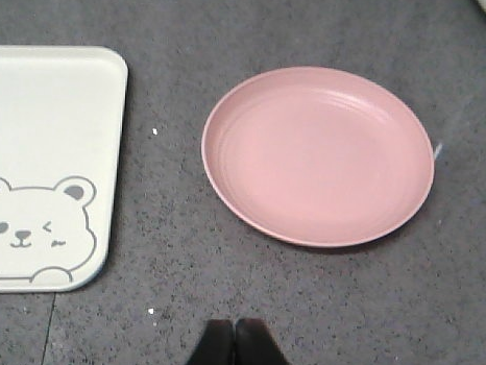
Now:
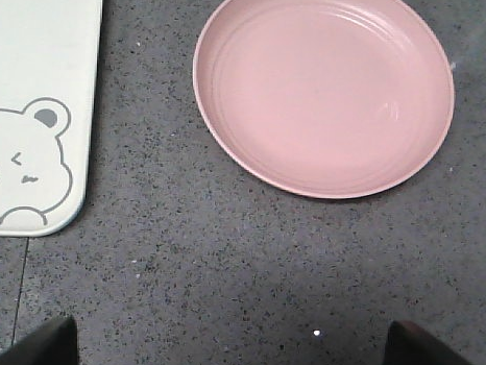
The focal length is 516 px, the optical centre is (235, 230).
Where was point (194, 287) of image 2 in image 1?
hidden
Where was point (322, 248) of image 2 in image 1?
[326, 294]
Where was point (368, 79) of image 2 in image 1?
[356, 149]
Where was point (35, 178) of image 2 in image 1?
[63, 242]
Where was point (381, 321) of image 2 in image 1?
[386, 359]
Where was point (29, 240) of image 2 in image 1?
[56, 295]
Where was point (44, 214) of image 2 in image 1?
[70, 272]
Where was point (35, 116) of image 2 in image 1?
[65, 191]
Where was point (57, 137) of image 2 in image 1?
[84, 207]
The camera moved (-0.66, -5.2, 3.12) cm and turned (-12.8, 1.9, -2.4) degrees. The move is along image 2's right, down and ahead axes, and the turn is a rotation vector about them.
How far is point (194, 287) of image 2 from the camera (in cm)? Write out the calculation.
In image 1: hidden, so can't triangulate
Depth ≈ 36.2 cm
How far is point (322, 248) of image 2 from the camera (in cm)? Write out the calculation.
In image 1: (326, 294)
Lens distortion: small
Corrected for the turn = (326, 294) rotated by (12.8, -1.9, 2.4) degrees = (308, 182)
Disparity in y = 182 - 248 = -66 px
Pixels from centre = 182 - 230 = -48 px
Depth = (focal length * move down - pixels from centre * move ahead) / disparity = (516 * (-5.2) - (-48) * 3.12) / (-66) = (-2683.2 - (-149.76)) / (-66) = -2533.44 / (-66) = 38.4 cm
